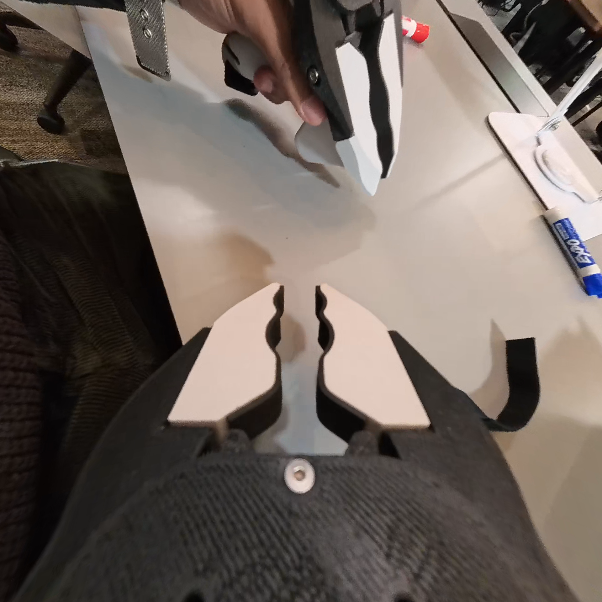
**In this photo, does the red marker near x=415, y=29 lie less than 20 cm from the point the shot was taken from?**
No

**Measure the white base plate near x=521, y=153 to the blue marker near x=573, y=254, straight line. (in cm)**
Looks like 16.8 cm.

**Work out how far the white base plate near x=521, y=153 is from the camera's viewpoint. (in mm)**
Around 364 mm.

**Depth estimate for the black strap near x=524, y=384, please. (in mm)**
Close to 203 mm.

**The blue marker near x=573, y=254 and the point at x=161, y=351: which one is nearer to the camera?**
It looks like the point at x=161, y=351 is nearer.

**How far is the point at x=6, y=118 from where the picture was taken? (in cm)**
That's 82.2 cm.

